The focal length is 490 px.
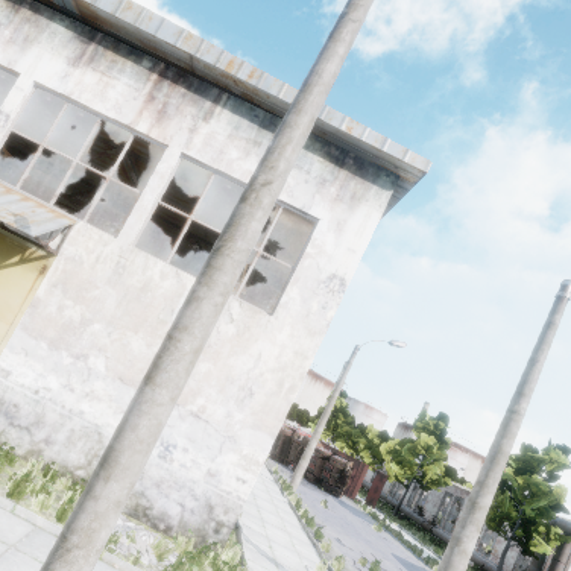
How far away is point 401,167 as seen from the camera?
39.9 ft

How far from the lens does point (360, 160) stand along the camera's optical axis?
12.4 m

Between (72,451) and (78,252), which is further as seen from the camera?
(78,252)

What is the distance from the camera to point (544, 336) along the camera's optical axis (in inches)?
448

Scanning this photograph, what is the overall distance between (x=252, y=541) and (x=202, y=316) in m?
10.8

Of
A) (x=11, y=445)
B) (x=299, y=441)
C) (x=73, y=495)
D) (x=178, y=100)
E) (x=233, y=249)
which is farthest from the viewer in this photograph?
(x=299, y=441)

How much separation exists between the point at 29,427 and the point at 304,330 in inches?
259

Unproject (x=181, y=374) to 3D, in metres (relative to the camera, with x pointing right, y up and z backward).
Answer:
(-1.03, -0.87, -4.58)

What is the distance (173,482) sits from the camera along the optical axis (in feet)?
33.6

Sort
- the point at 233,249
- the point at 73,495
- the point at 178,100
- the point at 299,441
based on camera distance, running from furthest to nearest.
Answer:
the point at 299,441
the point at 178,100
the point at 73,495
the point at 233,249

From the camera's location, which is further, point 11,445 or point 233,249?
point 11,445

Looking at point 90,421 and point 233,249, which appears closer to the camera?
point 233,249

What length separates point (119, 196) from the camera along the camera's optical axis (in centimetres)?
2591

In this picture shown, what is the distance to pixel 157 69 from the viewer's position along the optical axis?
40.0ft

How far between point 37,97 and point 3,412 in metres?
13.3

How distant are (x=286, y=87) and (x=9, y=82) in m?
12.4

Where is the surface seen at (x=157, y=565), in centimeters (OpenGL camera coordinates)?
(-235, -510, -829)

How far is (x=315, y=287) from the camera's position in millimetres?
11603

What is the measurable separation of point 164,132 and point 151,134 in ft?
1.10

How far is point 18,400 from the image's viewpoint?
33.1 feet

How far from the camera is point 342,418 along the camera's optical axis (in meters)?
67.3

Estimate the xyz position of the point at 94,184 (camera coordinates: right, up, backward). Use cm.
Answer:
(-1042, 543, -2569)

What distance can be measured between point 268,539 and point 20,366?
8.79 metres
